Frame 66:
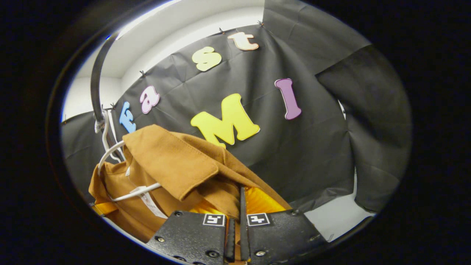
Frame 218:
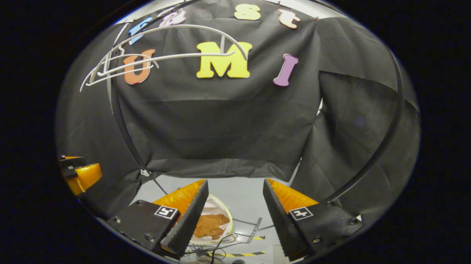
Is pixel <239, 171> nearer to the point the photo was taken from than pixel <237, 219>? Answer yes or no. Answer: No.
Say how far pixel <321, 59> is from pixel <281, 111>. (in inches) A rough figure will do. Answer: 26
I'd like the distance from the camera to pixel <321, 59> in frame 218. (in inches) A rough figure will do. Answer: 25
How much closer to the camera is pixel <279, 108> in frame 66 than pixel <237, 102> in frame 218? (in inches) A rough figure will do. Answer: 6
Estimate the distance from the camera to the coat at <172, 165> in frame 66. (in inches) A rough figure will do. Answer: 4
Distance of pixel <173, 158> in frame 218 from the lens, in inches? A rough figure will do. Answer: 41
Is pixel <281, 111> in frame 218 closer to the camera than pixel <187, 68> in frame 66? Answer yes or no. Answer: No.
